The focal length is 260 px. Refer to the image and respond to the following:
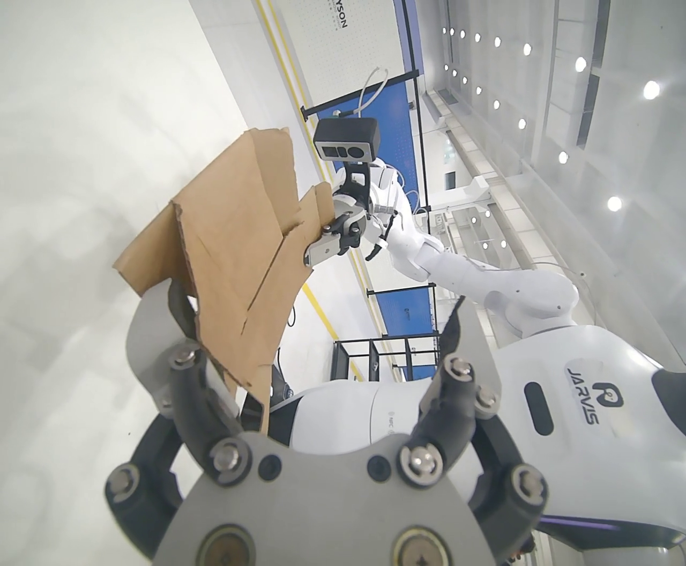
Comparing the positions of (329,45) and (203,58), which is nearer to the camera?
(203,58)

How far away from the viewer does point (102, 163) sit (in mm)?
263

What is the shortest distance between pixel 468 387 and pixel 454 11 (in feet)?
25.53

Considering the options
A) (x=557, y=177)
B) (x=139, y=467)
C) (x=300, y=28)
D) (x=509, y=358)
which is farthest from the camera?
(x=557, y=177)

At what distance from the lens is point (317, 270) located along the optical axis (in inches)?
98.71

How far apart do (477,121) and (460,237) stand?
258.2 centimetres

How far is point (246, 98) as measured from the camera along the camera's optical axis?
5.531ft

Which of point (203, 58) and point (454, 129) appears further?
point (454, 129)

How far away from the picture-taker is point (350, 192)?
13.96 inches

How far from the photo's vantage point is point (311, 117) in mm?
2730

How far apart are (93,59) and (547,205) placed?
5940 mm

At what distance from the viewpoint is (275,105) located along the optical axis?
6.879ft

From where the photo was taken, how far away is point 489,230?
17.430 ft

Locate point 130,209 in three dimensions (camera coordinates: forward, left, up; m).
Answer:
(0.290, 0.230, 0.092)

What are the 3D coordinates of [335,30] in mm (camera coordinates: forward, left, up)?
(2124, -71, 2259)

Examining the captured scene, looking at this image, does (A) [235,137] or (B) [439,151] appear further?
(B) [439,151]

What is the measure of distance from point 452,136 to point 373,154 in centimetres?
678.0

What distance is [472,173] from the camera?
545.7cm

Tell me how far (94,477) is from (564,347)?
0.58m

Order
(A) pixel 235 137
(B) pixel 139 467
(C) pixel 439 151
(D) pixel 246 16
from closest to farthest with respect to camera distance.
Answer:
1. (B) pixel 139 467
2. (A) pixel 235 137
3. (D) pixel 246 16
4. (C) pixel 439 151

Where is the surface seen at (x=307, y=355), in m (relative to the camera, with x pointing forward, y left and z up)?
(2.084, 0.161, -0.551)

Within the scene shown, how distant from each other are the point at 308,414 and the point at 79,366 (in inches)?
17.09

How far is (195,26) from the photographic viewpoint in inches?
16.36
